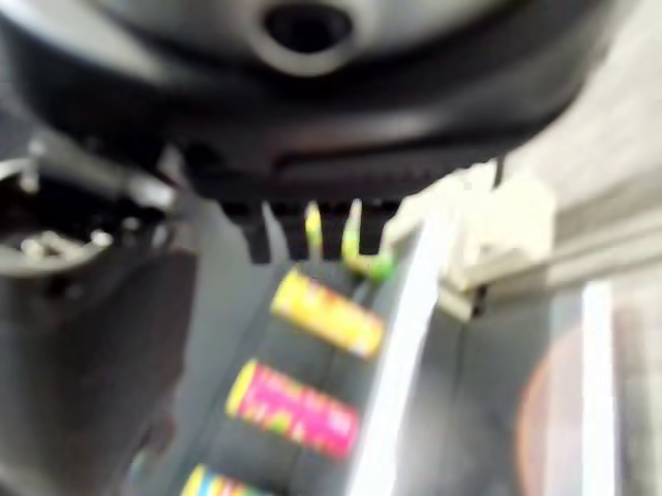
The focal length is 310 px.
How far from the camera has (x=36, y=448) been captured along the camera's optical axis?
6.7 cm

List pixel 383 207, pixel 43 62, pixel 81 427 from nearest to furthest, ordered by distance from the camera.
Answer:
pixel 43 62
pixel 81 427
pixel 383 207

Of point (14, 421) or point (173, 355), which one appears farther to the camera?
point (173, 355)

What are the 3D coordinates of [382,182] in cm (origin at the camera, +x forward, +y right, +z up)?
(7.1, 1.2, 1.7)

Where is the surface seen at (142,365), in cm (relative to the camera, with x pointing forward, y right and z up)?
(7.5, -4.5, -2.6)

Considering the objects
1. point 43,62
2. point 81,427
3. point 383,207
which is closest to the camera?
point 43,62

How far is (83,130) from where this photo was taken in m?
0.052

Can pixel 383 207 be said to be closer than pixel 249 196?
No

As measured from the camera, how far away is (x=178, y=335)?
87 mm

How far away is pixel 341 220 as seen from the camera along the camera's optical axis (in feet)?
0.394

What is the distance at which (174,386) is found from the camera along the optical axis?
3.72 inches

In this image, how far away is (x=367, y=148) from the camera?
0.184ft

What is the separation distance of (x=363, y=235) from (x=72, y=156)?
0.098 m

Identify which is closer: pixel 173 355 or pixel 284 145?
pixel 284 145

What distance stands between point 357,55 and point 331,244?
100mm

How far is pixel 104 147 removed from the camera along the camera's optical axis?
0.056 meters

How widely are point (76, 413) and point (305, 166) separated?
0.070 meters

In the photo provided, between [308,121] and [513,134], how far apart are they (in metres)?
0.036

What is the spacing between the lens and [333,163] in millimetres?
61

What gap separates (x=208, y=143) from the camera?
0.056 metres

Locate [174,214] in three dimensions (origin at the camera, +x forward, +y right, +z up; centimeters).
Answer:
(7.0, -3.5, 1.0)

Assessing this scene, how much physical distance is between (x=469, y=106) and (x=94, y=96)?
0.058m
